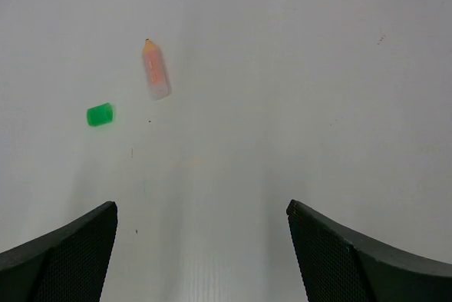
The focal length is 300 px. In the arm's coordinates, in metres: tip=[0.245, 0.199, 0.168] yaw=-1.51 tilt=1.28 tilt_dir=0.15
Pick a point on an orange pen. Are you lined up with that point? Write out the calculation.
Orange pen: pixel (159, 88)
Spot straight below the gripper: (251, 251)
Gap right in the picture ≈ -0.105 m
Gap up in the picture ≈ 0.209 m
Picture right, in the arm's axes = (cos(yaw), sin(yaw)) = (cos(-1.51), sin(-1.51)) = (0.061, -0.998)
Picture up, in the arm's axes = (-sin(yaw), cos(yaw)) = (0.998, 0.061)
Move = gap right × picture right + gap up × picture up = -0.105 × (0.061, -0.998) + 0.209 × (0.998, 0.061) = (0.202, 0.118) m
Target = tip + move = (0.245, 0.199) + (0.202, 0.118) = (0.447, 0.317) m
Distance to move = √(0.202² + 0.118²) = 0.234 m
Lined up (within 0.02 m)? 0.234 ≥ 0.02, so no
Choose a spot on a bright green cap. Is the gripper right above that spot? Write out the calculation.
Bright green cap: pixel (100, 115)
Spot straight below the gripper: (251, 251)
Gap right in the picture ≈ -0.183 m
Gap up in the picture ≈ 0.177 m
Picture right, in the arm's axes = (cos(yaw), sin(yaw)) = (cos(-1.51), sin(-1.51)) = (0.061, -0.998)
Picture up, in the arm's axes = (-sin(yaw), cos(yaw)) = (0.998, 0.061)
Move = gap right × picture right + gap up × picture up = -0.183 × (0.061, -0.998) + 0.177 × (0.998, 0.061) = (0.165, 0.193) m
Target = tip + move = (0.245, 0.199) + (0.165, 0.193) = (0.410, 0.392) m
Distance to move = √(0.165² + 0.193²) = 0.254 m
Lined up (within 0.02 m)? 0.254 ≥ 0.02, so no
